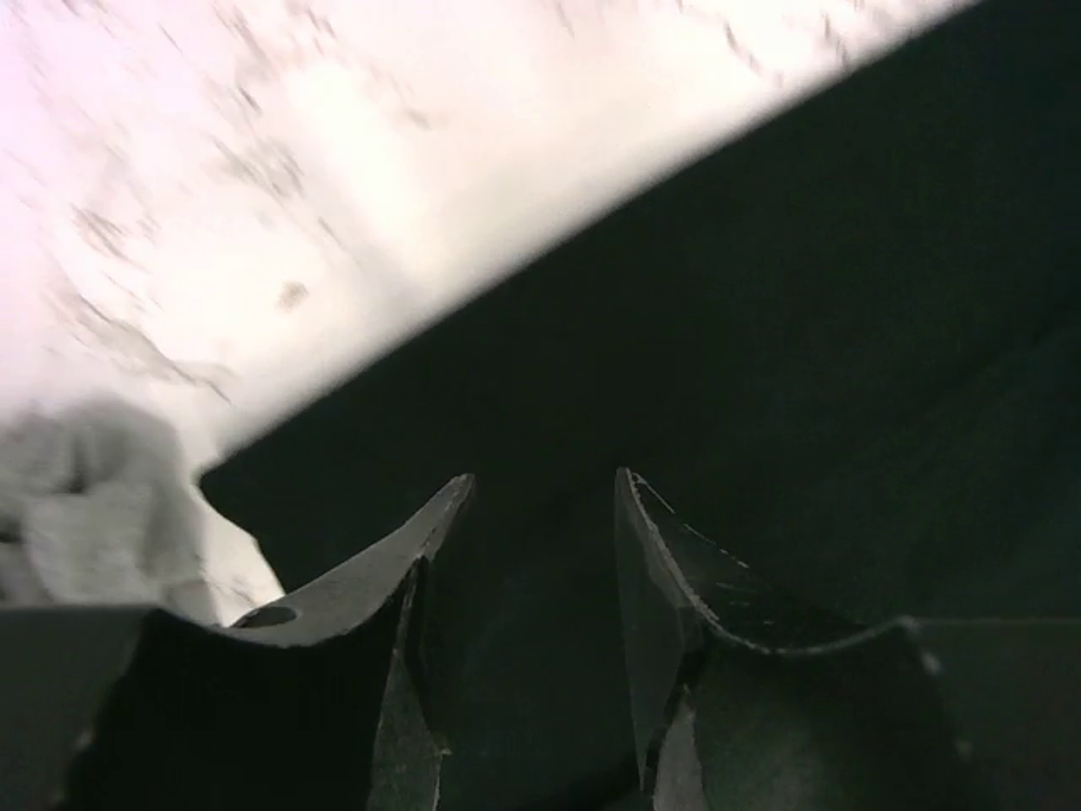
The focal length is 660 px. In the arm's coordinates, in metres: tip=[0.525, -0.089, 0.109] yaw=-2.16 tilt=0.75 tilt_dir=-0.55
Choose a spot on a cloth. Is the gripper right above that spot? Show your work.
Cloth: at (98, 514)
Spot straight below the gripper: (555, 426)
Error right in the picture ≈ -0.148 m
Error up in the picture ≈ -0.023 m
Picture right, in the arm's axes = (cos(yaw), sin(yaw)) = (cos(-2.16), sin(-2.16)) = (-0.556, -0.831)
Picture up, in the arm's axes = (-sin(yaw), cos(yaw)) = (0.831, -0.556)
Move = error right × picture right + error up × picture up = -0.148 × (-0.556, -0.831) + (-0.023) × (0.831, -0.556) = (0.063, 0.136) m
Target = tip + move = (0.525, -0.089) + (0.063, 0.136) = (0.588, 0.047) m
Length of the move = √(0.063² + 0.136²) = 0.150 m
Lined up (within 0.02 m)? 0.150 ≥ 0.02, so no
